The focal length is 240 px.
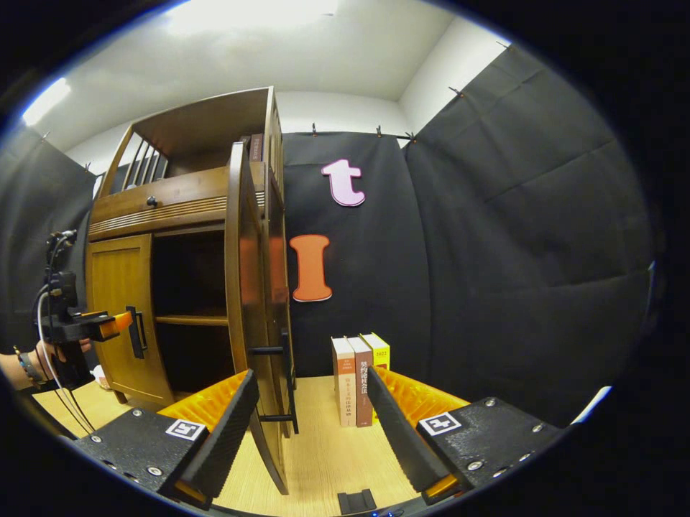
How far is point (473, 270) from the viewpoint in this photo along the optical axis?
2.845 ft

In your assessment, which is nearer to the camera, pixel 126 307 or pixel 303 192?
pixel 126 307

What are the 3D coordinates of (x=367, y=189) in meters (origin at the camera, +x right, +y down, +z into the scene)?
(0.123, -0.390, 1.113)

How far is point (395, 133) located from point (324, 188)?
704 mm

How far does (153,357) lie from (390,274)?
3.228ft

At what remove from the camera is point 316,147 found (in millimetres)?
1114

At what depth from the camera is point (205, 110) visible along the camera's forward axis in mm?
557

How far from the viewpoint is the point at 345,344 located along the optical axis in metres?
0.563

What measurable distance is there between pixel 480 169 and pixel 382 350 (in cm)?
87.7

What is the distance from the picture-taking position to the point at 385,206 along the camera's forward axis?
3.648 ft

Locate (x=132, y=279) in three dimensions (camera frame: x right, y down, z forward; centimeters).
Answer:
(-50.1, 5.5, 37.2)

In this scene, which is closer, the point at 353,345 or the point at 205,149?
the point at 353,345

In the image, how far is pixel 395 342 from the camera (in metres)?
1.006

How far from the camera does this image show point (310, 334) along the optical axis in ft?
3.126

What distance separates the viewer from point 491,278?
0.781m

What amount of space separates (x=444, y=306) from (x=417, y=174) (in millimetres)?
797

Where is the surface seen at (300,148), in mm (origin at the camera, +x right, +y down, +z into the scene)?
(-219, -679, 1096)

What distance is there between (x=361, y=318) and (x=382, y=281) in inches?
8.31

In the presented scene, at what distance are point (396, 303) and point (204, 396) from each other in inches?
39.94

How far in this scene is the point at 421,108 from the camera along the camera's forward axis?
157.3 centimetres

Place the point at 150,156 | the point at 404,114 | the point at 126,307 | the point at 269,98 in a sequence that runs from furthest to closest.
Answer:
1. the point at 404,114
2. the point at 150,156
3. the point at 269,98
4. the point at 126,307

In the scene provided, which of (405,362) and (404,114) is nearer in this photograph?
(405,362)

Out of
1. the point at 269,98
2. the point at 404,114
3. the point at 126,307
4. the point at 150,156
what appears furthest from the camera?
the point at 404,114
